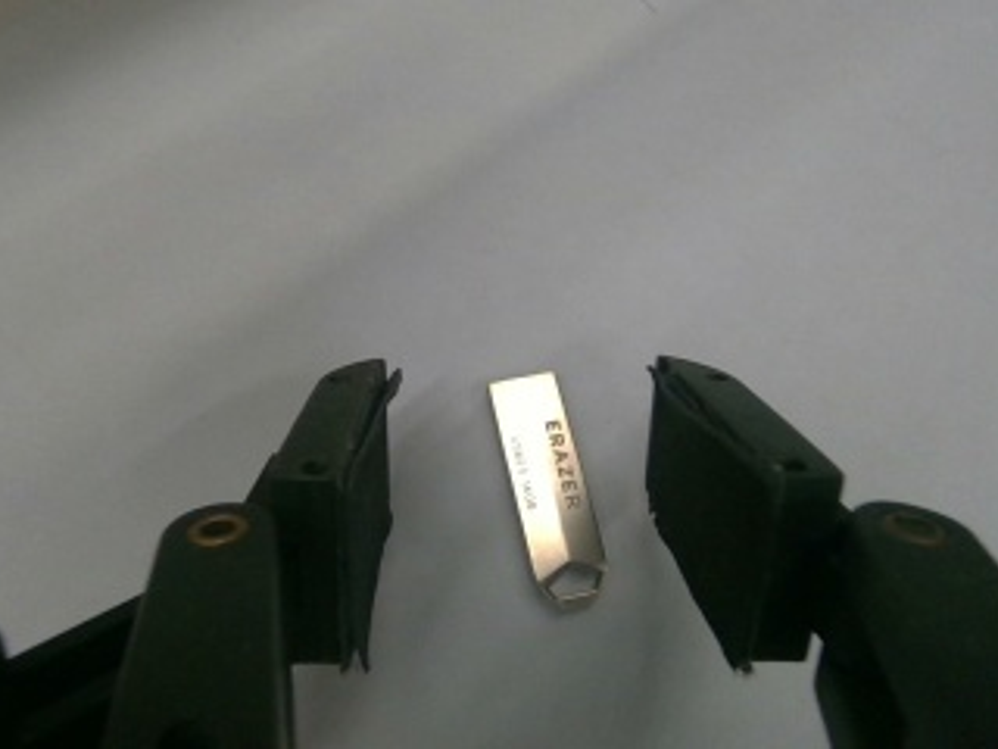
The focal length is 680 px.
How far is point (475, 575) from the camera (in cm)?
11.0
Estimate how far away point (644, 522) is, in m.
0.114
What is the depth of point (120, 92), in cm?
14.1
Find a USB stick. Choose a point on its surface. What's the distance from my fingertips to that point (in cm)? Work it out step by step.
Where the fingertips would meet: pixel (507, 419), depth ≈ 11.4 cm
USB stick: pixel (547, 485), depth ≈ 11.4 cm
Forward = object depth − fingertip depth = 11.4 − 11.4 = 0.0 cm
Right of the fingertips ≈ 0.7 cm
Down from the fingertips ≈ 1.1 cm
Distance = √(forward² + right² + down²) = √(0.0² + 0.7² + 1.1²) = 1.3 cm
